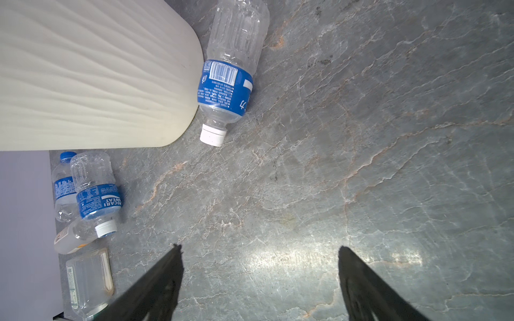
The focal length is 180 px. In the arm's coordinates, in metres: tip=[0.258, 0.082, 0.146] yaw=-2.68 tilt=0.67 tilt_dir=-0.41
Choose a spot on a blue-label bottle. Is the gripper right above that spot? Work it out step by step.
Blue-label bottle: pixel (226, 86)
Spot straight below the gripper: (309, 202)
Error right in the image ≈ -0.077 m
Error up in the image ≈ 0.124 m
Image right, in the arm's axes = (cos(yaw), sin(yaw)) = (cos(-2.68), sin(-2.68)) = (-0.895, -0.445)
Image up, in the arm's axes = (-sin(yaw), cos(yaw)) = (0.445, -0.895)
Move = error right · image right + error up · image up = -0.077 · (-0.895, -0.445) + 0.124 · (0.445, -0.895) = (0.124, -0.077) m
Goal = tip + move = (0.258, 0.082) + (0.124, -0.077) = (0.382, 0.005) m
Length of the move = √(0.124² + (-0.077)²) = 0.146 m
Lined up (within 0.02 m)? 0.146 ≥ 0.02, so no
